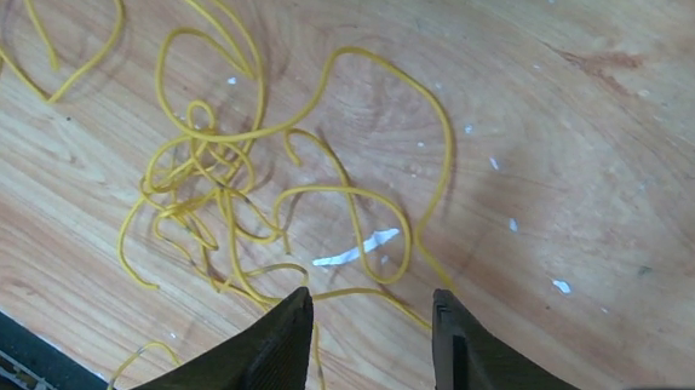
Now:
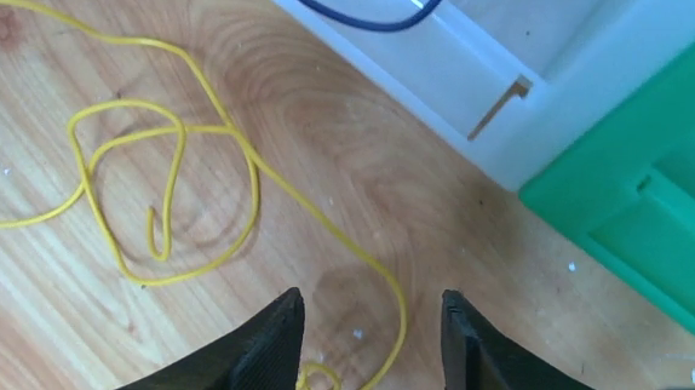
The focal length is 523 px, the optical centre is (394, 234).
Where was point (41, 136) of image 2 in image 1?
out of view
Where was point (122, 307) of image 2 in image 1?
[62, 144]
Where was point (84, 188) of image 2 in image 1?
[0, 57]
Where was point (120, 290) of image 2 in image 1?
[55, 130]
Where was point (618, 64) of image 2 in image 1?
out of view
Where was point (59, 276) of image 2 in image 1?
[12, 140]
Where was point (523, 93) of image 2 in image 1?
out of view
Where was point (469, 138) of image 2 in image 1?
out of view
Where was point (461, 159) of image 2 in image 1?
out of view
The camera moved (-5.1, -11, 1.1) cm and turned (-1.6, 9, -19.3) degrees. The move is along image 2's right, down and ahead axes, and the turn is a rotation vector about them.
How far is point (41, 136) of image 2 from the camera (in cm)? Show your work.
Same point in image 1: out of view, so can't triangulate
Depth by eye ≈ 16.1 cm
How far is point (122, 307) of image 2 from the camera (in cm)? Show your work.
Same point in image 1: (62, 144)
Lens distortion: small
With the camera's turn undone = (62, 144) rotated by (1.6, -9, 19.3) degrees = (-9, -16)
Disparity in y = -16 − 307 = -323 px
Pixels from centre = -16 − 234 = -250 px
Depth = (focal length × move down − pixels from centre × move ahead) ÷ disparity = (523 × (-11) − (-250) × 1.1) ÷ (-323) = (-5753 − (-275)) ÷ (-323) = -5478 ÷ (-323) = 17.0 cm
